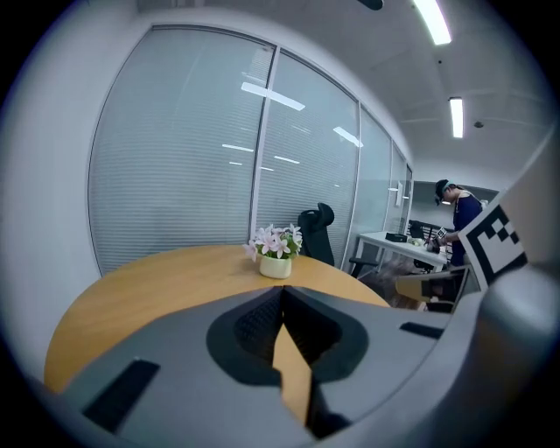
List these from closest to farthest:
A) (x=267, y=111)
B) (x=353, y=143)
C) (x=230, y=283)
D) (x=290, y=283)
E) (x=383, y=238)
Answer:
(x=230, y=283) < (x=290, y=283) < (x=267, y=111) < (x=353, y=143) < (x=383, y=238)

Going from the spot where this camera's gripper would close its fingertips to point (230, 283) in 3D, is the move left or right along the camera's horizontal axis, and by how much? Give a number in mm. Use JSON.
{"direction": "left", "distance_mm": 176}

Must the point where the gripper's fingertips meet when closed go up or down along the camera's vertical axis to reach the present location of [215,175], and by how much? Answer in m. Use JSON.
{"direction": "up", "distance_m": 0.336}

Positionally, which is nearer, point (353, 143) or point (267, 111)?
point (267, 111)

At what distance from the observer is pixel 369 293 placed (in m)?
0.40

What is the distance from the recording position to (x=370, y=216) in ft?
5.12

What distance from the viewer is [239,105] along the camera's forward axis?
0.63 meters

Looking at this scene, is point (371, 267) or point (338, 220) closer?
point (338, 220)

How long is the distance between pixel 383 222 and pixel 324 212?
1.78 m

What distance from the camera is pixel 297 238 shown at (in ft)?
1.63

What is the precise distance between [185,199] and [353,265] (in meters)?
1.81

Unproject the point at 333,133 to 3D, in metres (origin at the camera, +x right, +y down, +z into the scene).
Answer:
(0.465, -0.817, 0.995)

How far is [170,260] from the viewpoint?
0.46 m

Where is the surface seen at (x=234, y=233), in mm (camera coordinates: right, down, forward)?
(-298, 51, 803)

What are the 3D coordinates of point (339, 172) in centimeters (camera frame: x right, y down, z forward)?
(52.9, -48.2, 111.5)

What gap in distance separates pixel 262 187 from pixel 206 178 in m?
0.34

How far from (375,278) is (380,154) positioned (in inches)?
74.59

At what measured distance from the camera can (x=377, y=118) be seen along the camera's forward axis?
128.6 cm

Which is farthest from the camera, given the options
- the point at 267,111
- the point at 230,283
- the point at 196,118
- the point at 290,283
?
the point at 267,111

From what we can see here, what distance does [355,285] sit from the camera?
453 mm

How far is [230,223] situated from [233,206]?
0.357 feet

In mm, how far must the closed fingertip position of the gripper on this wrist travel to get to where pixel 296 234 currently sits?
405

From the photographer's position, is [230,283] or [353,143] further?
[353,143]

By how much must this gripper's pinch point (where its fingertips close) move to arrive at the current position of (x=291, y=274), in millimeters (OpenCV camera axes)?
(34, 146, 404)

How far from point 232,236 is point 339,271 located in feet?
2.10

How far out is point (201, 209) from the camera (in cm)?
68.4

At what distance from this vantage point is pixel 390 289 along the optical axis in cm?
150.4
